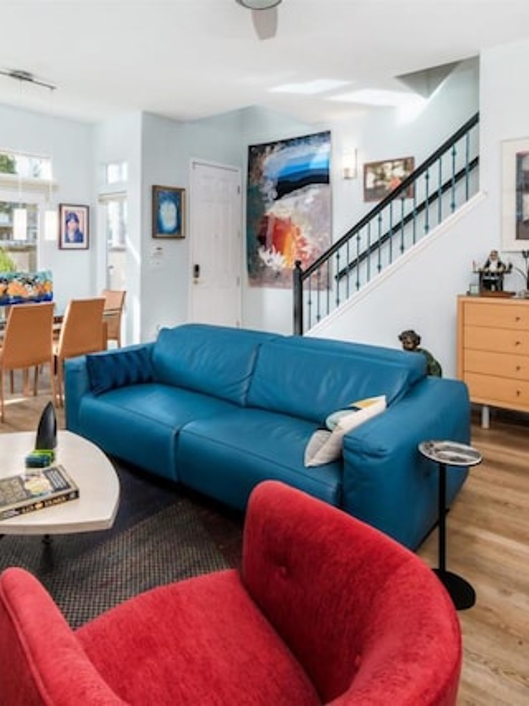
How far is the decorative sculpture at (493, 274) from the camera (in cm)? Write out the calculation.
Edge pixels: (494, 249), (494, 293)
Actual size: about 32.7 cm
Size in the image = 293 - 249 = 44 px
Focal length: about 560 px
Distance from the camera = focal length * actual size / size in the image = 560 * 32.7 / 44 = 416.2 cm
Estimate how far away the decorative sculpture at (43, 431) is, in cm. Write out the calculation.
Edge pixels: (52, 402), (30, 468)
Actual size: about 30.4 cm
Size in the image = sqrt((52 - 30)^2 + (468 - 402)^2) = 70 px
Distance from the camera = focal length * actual size / size in the image = 560 * 30.4 / 70 = 243.2 cm
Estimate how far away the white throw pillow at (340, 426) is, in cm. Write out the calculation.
Edge pixels: (377, 396), (307, 467)
Actual size: about 41.8 cm
Size in the image = sqrt((377 - 307)^2 + (467 - 396)^2) = 100 px
Distance from the camera = focal length * actual size / size in the image = 560 * 41.8 / 100 = 234.1 cm
